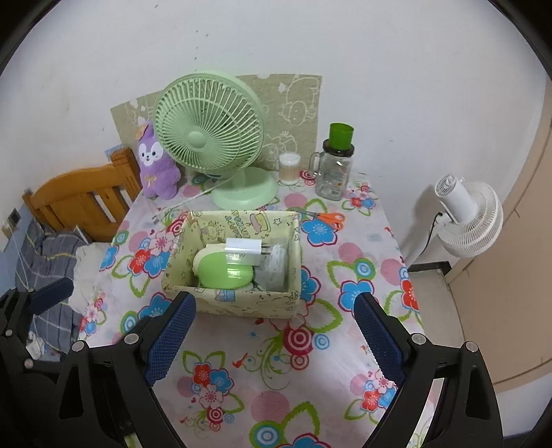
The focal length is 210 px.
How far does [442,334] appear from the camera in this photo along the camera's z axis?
872mm

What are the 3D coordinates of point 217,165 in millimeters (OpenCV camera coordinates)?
(-104, -129, 361)

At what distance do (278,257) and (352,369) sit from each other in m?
0.225

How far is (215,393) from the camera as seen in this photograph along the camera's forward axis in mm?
250

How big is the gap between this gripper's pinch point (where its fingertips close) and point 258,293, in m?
0.137

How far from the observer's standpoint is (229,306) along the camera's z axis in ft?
0.929

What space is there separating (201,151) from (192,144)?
0.075 ft

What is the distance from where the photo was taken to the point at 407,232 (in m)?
0.825

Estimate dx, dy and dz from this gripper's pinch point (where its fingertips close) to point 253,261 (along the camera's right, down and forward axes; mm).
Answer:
(-35, 3, 208)

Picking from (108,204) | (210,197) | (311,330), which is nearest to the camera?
(311,330)

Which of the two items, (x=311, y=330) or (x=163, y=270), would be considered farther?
(x=163, y=270)

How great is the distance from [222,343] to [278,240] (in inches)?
8.14

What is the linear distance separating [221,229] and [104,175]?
54.7cm

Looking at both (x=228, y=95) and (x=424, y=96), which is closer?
(x=228, y=95)

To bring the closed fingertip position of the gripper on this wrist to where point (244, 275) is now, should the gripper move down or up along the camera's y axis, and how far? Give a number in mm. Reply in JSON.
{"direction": "down", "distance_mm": 27}

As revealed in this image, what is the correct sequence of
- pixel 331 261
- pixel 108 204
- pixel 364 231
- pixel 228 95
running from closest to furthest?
1. pixel 228 95
2. pixel 331 261
3. pixel 364 231
4. pixel 108 204

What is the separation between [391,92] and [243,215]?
1.636 feet

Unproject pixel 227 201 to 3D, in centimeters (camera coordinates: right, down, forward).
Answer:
(-11.4, -8.4, 49.9)

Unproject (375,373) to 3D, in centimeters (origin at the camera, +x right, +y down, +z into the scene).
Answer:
(16.0, 21.9, 25.9)

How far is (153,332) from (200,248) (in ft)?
1.095

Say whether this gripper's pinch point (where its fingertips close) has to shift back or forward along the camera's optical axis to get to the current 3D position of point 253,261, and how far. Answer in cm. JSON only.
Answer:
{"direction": "forward", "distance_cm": 21.0}

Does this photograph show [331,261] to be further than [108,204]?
No

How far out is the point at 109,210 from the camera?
0.663m

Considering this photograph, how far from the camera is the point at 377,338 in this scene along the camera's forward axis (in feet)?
0.267

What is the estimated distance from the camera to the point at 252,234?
0.384m

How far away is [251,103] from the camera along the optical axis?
277 mm

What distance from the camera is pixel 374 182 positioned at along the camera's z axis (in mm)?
637
